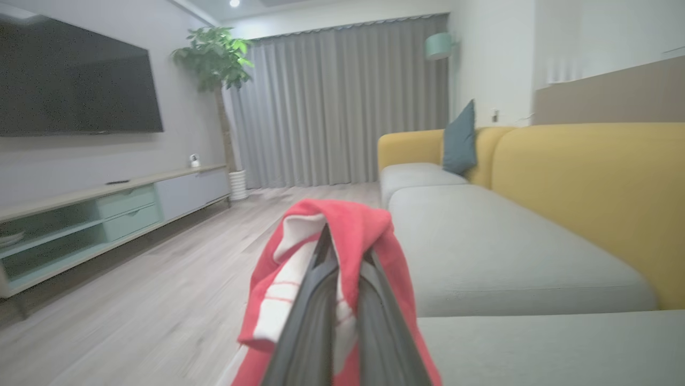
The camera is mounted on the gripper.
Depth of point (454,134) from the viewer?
roughly 1.94 m

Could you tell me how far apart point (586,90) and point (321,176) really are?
roughly 3.19 m

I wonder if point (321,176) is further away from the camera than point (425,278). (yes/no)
yes

